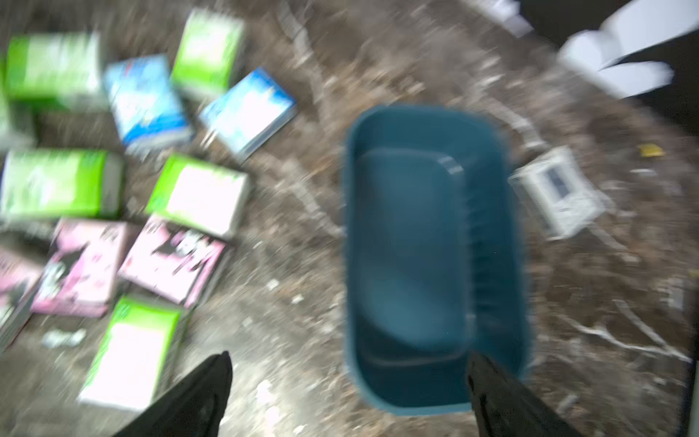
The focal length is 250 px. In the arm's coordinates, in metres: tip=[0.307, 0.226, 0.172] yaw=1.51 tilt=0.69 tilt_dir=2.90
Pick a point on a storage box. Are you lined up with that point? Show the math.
Storage box: pixel (415, 246)
Going straight down, the gripper lands at: (324, 311)
Gap right in the picture ≈ 0.099 m
Gap up in the picture ≈ 0.063 m
Picture right, in the arm's axes = (cos(yaw), sin(yaw)) = (cos(1.51), sin(1.51)) = (0.061, 0.998)
Picture up, in the arm's axes = (-sin(yaw), cos(yaw)) = (-0.998, 0.061)
Move = gap right × picture right + gap up × picture up = 0.099 × (0.061, 0.998) + 0.063 × (-0.998, 0.061) = (-0.057, 0.103) m
Target = tip + move = (0.307, 0.226) + (-0.057, 0.103) = (0.250, 0.329) m
Distance to move = √((-0.057)² + 0.103²) = 0.118 m
Lined up (within 0.02 m)? 0.118 ≥ 0.02, so no
